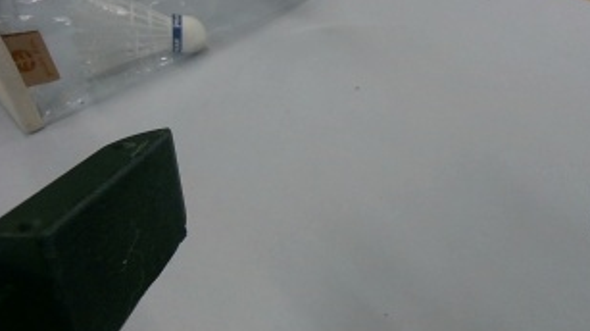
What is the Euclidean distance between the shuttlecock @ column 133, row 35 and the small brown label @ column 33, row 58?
0.060 m
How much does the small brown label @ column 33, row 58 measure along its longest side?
0.029 m
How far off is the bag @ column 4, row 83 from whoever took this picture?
0.232 m
